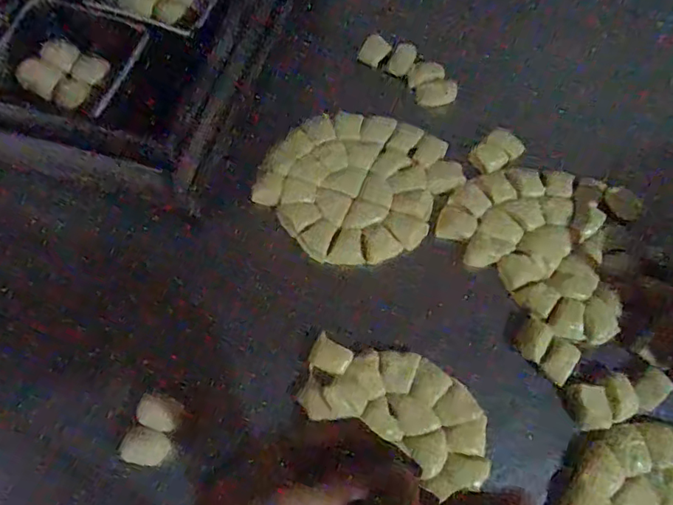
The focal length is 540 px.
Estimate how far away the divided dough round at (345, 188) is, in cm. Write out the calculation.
Edge pixels: (255, 180), (466, 180)
Actual span ≈ 22.4 cm
Span in pixels = 466 − 255 = 211 px
Depth = focal length × actual span / span in pixels = 540 × 22.4 / 211 = 57.3 cm
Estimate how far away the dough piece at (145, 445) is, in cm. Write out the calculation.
Edge pixels: (118, 448), (174, 447)
Actual span ≈ 5.1 cm
Span in pixels = √((174 − 118)² + (448 − 447)²) = 56 px
Depth = focal length × actual span / span in pixels = 540 × 5.1 / 56 = 49.2 cm
